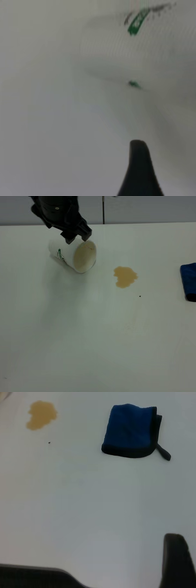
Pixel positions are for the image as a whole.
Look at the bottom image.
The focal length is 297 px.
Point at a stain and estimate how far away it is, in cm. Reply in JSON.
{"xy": [41, 415], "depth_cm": 63.6}
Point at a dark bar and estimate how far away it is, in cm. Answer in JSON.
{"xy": [10, 576], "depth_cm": 46.2}
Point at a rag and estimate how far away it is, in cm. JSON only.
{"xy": [130, 431], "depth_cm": 58.5}
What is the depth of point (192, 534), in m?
0.491
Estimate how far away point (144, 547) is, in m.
0.480
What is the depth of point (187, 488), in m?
0.536
